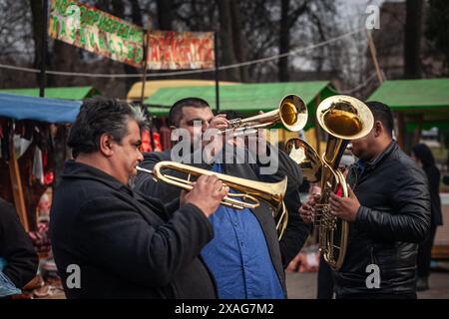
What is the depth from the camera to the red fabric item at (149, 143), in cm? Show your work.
Edges: (148, 129), (148, 152)
Actual size across the view: about 26.7 cm
Size in the image = 152 - 129 = 23 px
Focal length: about 700 px
Distance = focal length * actual size / size in the image = 700 * 26.7 / 23 = 812.6 cm
